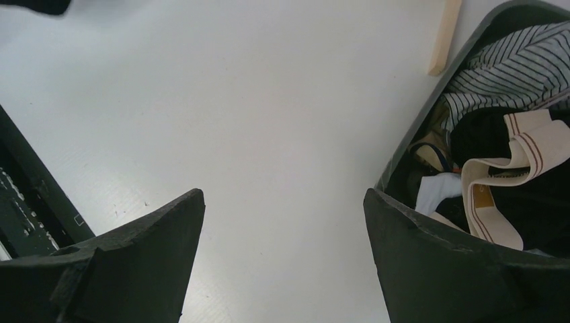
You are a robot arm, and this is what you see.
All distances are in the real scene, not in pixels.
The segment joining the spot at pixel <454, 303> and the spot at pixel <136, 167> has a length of 37 centimetres.
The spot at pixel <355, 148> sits 36 centimetres from the camera.
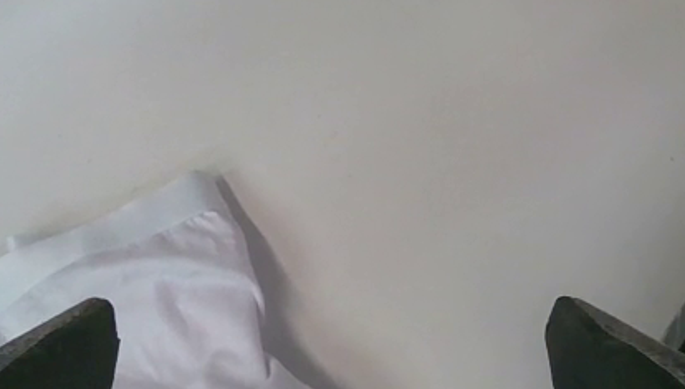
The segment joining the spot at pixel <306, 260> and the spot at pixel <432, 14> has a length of 20 centimetres.
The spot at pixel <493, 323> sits 40 centimetres from the camera.
